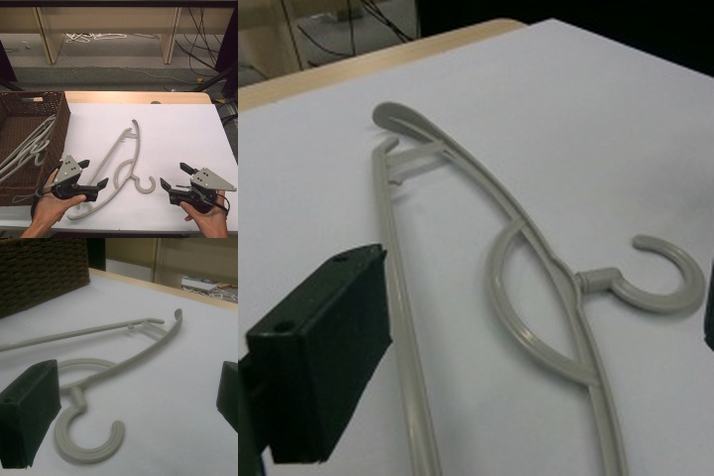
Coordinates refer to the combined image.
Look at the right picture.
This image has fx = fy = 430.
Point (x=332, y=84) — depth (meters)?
0.483

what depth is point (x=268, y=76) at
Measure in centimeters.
185.1

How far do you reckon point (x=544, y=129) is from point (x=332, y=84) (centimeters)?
24.7

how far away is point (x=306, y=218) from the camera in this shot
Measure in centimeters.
30.2

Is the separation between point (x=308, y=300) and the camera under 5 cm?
Nope.

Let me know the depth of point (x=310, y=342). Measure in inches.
2.7

